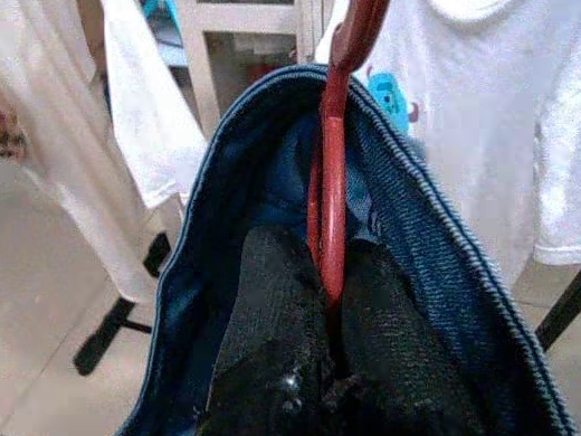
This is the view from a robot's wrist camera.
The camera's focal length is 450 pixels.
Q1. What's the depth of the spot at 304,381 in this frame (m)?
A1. 0.057 m

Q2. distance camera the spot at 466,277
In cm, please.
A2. 7.4 cm

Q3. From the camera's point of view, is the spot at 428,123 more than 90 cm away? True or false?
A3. false

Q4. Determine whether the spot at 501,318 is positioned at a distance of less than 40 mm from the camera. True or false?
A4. false

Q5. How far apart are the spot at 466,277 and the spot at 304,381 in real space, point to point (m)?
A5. 0.033 m

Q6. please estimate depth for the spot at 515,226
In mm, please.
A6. 484 mm

